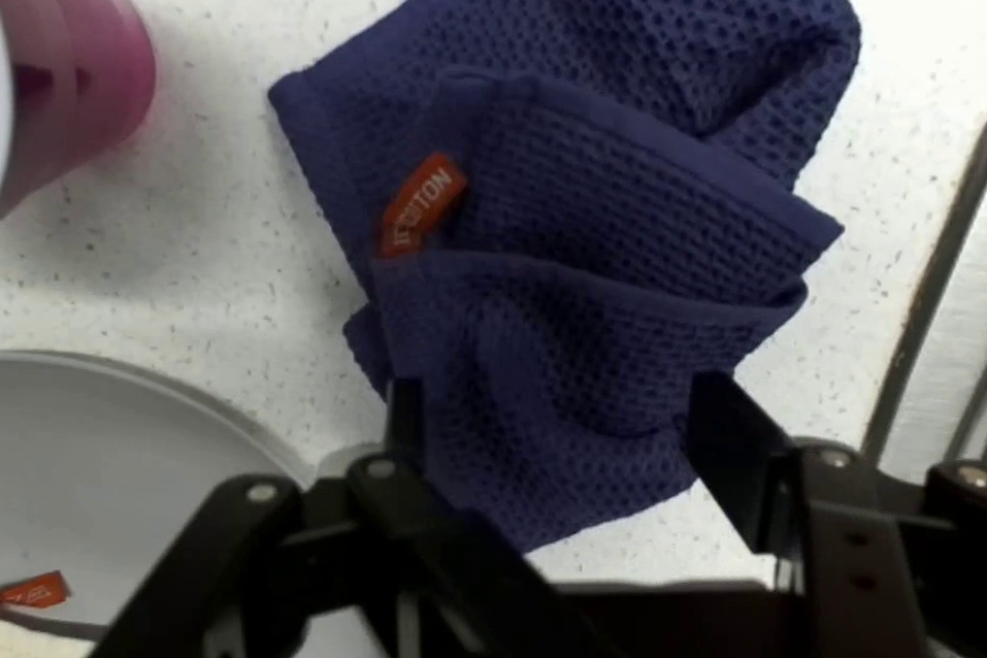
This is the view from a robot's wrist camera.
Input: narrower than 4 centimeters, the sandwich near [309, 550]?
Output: This image doesn't seem to have a sandwich in it.
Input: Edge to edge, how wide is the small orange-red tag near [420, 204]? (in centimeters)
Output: roughly 1.5 centimeters
